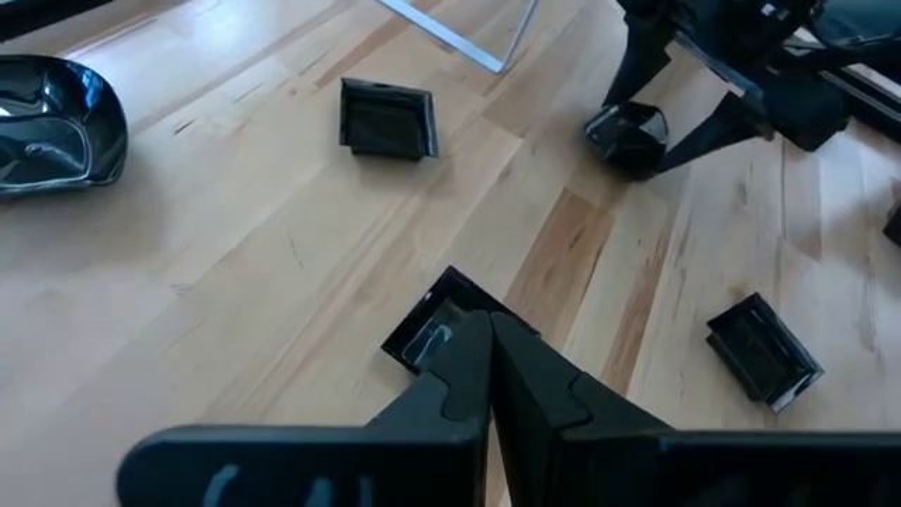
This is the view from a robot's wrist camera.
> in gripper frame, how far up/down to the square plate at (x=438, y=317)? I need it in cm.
The gripper should go 5.7 centimeters down.
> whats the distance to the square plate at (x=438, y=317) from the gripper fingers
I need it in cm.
Looks like 13.3 centimeters.
